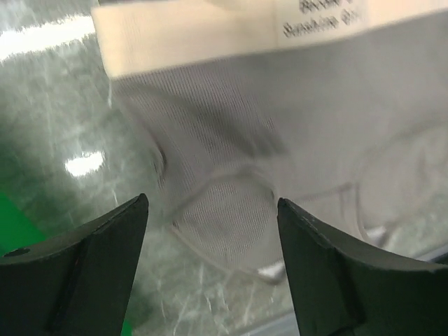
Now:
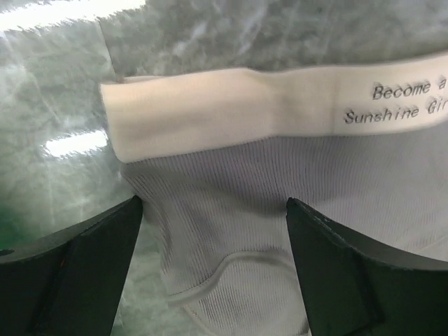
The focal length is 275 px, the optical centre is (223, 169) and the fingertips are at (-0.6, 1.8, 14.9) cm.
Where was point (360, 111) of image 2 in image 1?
[295, 24]
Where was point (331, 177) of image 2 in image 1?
[285, 92]
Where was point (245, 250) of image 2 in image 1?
[224, 169]
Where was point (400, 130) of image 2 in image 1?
[329, 41]
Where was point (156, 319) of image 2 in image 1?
[153, 256]
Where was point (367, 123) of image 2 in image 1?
[303, 36]
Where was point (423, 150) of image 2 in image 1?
[351, 63]
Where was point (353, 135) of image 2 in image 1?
[294, 48]
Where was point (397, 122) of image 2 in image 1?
[325, 33]
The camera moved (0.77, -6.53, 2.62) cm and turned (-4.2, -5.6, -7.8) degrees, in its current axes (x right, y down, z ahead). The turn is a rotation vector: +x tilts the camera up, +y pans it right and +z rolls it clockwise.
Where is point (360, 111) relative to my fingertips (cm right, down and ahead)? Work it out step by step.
Same point in image 1: (295, 24)
Lens distortion: small
Without the rotation = (295, 24) rotated by (4.2, 5.6, 7.8) degrees = (351, 5)
Parallax in y = 5 - 111 = -106 px
Pixels from centre = 5 - 169 = -164 px
Depth = (focal length * move down - pixels from centre * move ahead) / parallax = (275 * (-6.53) - (-164) * 2.62) / (-106) = (-1795.75 - (-429.68)) / (-106) = -1366.07 / (-106) = 12.9 cm
Right of the camera = (x - centre x) * depth / focal length = (360 - 223) * 12.9 / 275 = 6.4 cm
Down from the camera = (y - centre y) * depth / focal length = (111 - 169) * 12.9 / 275 = -2.7 cm
From the fingertips = (right, down, depth) - fingertips = (6.4, -2.7, 12.9) - (-0.6, 1.8, 14.9) = (7.0, -4.5, -2.0) cm
Between the fingers? no
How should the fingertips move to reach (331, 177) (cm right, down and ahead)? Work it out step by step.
Same point in image 1: (285, 92)
Lens distortion: small
Without the rotation = (285, 92) rotated by (4.2, 5.6, 7.8) degrees = (328, 79)
Parallax in y = 79 - 177 = -98 px
Pixels from centre = 79 - 169 = -90 px
Depth = (focal length * move down - pixels from centre * move ahead) / parallax = (275 * (-6.53) - (-90) * 2.62) / (-98) = (-1795.75 - (-235.8)) / (-98) = -1559.95 / (-98) = 15.9 cm
Right of the camera = (x - centre x) * depth / focal length = (331 - 223) * 15.9 / 275 = 6.2 cm
Down from the camera = (y - centre y) * depth / focal length = (177 - 169) * 15.9 / 275 = 0.5 cm
From the fingertips = (right, down, depth) - fingertips = (6.2, 0.5, 15.9) - (-0.6, 1.8, 14.9) = (6.8, -1.3, 1.0) cm
Between the fingers? no
